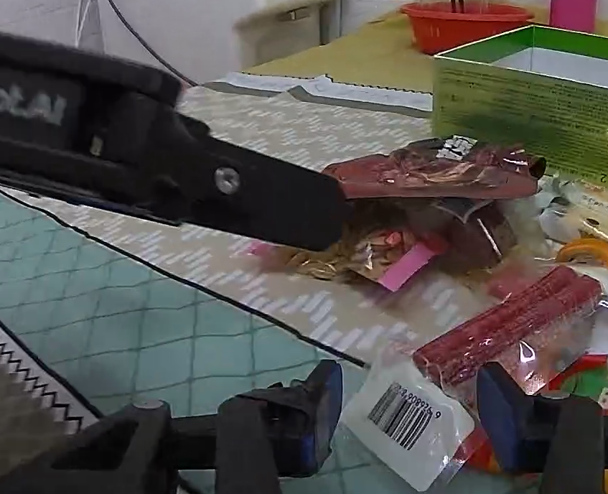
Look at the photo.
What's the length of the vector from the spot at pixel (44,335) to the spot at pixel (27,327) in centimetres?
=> 1.6 centimeters
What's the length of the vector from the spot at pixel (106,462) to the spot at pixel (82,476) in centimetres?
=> 1.4 centimeters
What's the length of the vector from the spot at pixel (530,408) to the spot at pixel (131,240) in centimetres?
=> 26.8 centimeters
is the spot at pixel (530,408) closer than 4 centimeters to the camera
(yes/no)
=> No
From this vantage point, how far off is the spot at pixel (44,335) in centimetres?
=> 24.3 centimeters
